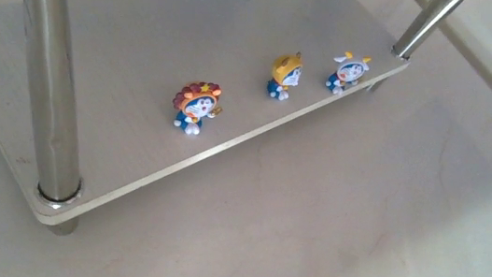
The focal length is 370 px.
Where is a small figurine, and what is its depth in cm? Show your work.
Pixel: (288, 65)
Edges: (277, 98), (291, 55)
Size in the image = √((291 - 277)² + (98 - 55)²) = 45 px
Physical size ≈ 4.3 cm
Depth = focal length × physical size / size in the image = 370 × 4.3 / 45 = 35.4 cm
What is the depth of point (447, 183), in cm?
49.5
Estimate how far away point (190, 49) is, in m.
0.361
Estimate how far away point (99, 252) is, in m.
0.300
